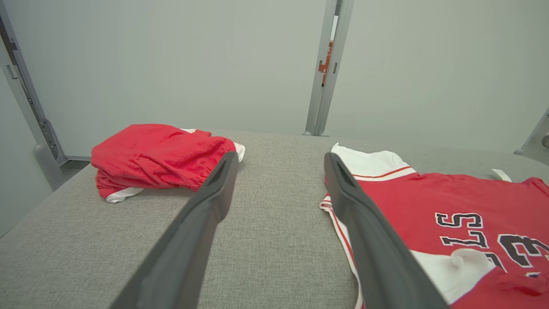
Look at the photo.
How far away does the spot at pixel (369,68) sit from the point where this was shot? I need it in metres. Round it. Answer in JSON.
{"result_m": 0.71}
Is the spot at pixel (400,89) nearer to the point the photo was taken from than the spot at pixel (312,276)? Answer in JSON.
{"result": false}
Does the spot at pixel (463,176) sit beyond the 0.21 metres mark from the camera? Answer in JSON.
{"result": true}
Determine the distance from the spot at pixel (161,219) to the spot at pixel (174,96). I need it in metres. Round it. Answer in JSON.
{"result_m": 0.60}
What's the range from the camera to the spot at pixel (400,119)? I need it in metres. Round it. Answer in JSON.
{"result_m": 0.81}
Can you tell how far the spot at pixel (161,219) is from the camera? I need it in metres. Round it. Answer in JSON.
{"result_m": 0.25}
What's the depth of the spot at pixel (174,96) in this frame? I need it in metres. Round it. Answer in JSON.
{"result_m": 0.73}
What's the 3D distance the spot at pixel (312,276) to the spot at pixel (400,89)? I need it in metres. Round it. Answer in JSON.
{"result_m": 0.77}
